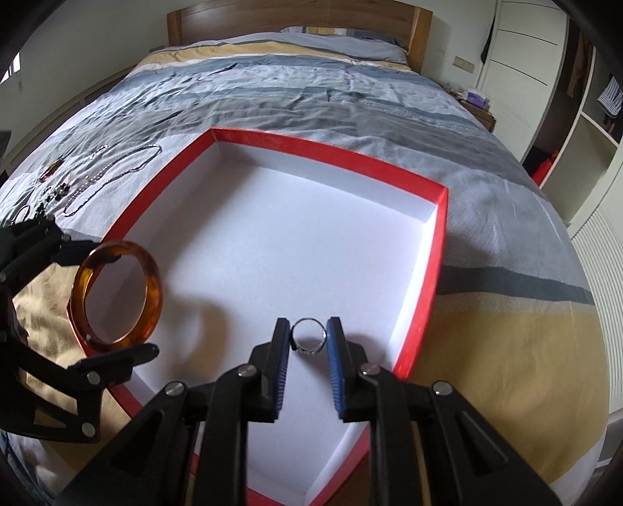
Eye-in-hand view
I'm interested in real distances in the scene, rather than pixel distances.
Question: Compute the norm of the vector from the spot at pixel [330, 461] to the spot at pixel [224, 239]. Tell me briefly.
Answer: Best guess: 15.5 cm.

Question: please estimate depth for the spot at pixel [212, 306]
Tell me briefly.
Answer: Looks like 13.8 cm.

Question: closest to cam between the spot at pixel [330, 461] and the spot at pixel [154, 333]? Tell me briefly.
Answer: Looks like the spot at pixel [330, 461].

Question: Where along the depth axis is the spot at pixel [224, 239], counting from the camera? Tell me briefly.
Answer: Maybe 16.3 cm.

